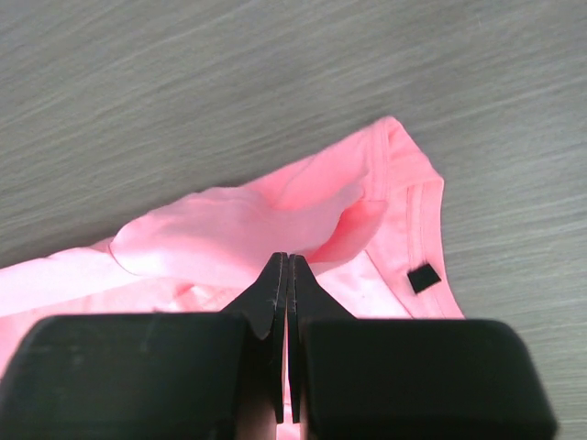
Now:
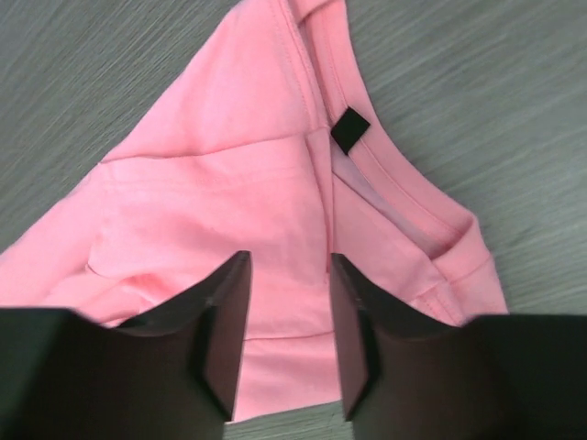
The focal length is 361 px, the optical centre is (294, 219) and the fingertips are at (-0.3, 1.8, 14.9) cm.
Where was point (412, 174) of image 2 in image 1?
[459, 317]
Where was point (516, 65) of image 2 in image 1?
[552, 270]
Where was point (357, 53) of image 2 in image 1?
[442, 223]
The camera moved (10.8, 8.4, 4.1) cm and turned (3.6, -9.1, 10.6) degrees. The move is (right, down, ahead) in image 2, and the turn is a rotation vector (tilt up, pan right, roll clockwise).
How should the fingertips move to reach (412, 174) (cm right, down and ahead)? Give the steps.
Same point in image 1: (459, 317)
Lens distortion: small
Corrected for the turn = (459, 317) rotated by (-3.6, 9.1, -10.6) degrees = (558, 311)
Parallax in x = 558 − 412 = 146 px
Pixels from centre = 558 − 294 = 264 px
Depth = (focal length × move right − pixels from centre × move ahead) ÷ parallax = (361 × 10.8 − 264 × 4.1) ÷ 146 = (3898.8 − 1082.4) ÷ 146 = 2816.4 ÷ 146 = 19.3 cm
Right of the camera = (x − centre x) × depth ÷ focal length = (412 − 294) × 19.3 ÷ 361 = 6.3 cm
Down from the camera = (y − centre y) × depth ÷ focal length = (174 − 219) × 19.3 ÷ 361 = -2.4 cm
Offset = (right, down, depth) − fingertips = (6.3, -2.4, 19.3) − (-0.3, 1.8, 14.9) = (6.6, -4.2, 4.4) cm
Is that point where the fingertips would close? no
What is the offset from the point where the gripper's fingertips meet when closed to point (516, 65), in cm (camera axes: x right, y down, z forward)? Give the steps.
Same point in image 1: (552, 270)
Lens distortion: small
Corrected for the turn = (552, 270) rotated by (-3.6, 9.1, -10.6) degrees = (661, 241)
Parallax in y = 241 − 65 = 176 px
Pixels from centre = 241 − 219 = 22 px
Depth = (focal length × move down − pixels from centre × move ahead) ÷ parallax = (361 × 8.4 − 22 × 4.1) ÷ 176 = (3032.4 − 90.2) ÷ 176 = 2942.2 ÷ 176 = 16.7 cm
Right of the camera ≈ 10.4 cm
Down from the camera ≈ -7.2 cm
Offset = (right, down, depth) − fingertips = (10.4, -7.2, 16.7) − (-0.3, 1.8, 14.9) = (10.7, -9.0, 1.8) cm
Is that point where the fingertips would close? no
